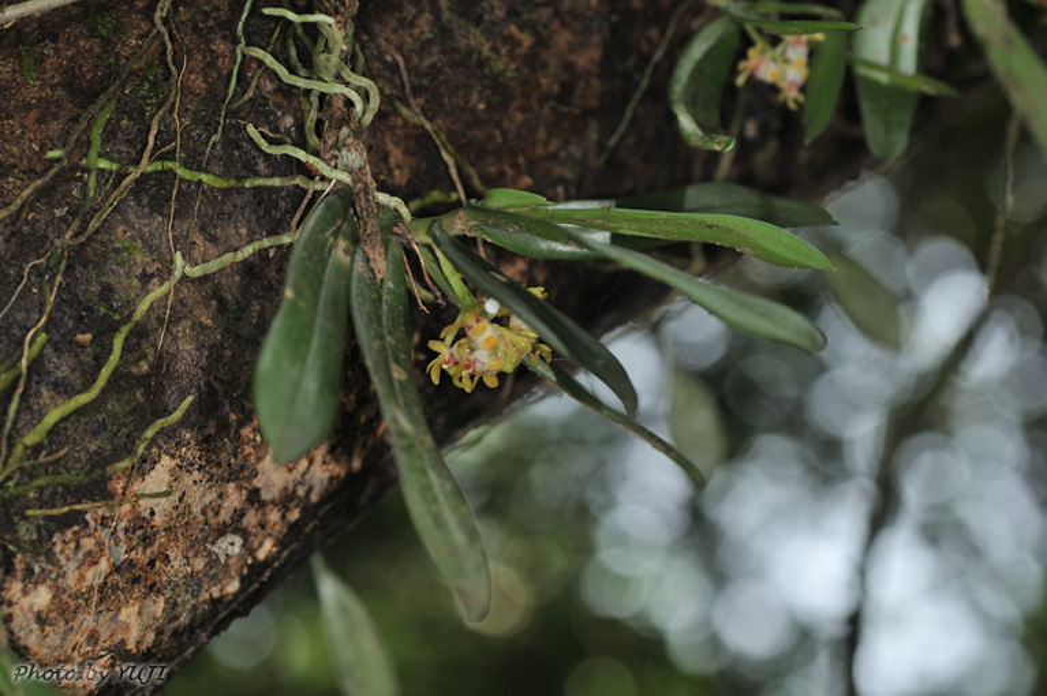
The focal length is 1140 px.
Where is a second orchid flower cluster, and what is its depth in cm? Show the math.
Location: (780, 66)
Edges: (739, 73), (807, 62)
Size in pixels = sqrt((807 - 739)^2 + (73 - 62)^2) = 69 px
Physical size: about 2.5 cm
Depth = focal length * physical size / size in pixels = 1140 * 2.5 / 69 = 41.3 cm
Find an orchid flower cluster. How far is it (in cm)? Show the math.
Location: (485, 345)
Edges: (426, 369), (545, 298)
Size in pixels = sqrt((545 - 426)^2 + (369 - 298)^2) = 139 px
Physical size: about 3.8 cm
Depth = focal length * physical size / size in pixels = 1140 * 3.8 / 139 = 31.2 cm
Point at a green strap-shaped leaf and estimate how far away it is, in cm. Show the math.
Location: (414, 434)
Edges: (359, 251), (474, 620)
Size in pixels = sqrt((474 - 359)^2 + (620 - 251)^2) = 387 px
Physical size: about 8.9 cm
Depth = focal length * physical size / size in pixels = 1140 * 8.9 / 387 = 26.2 cm
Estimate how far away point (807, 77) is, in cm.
41.6
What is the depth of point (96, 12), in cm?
30.9
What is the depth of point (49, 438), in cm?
27.9
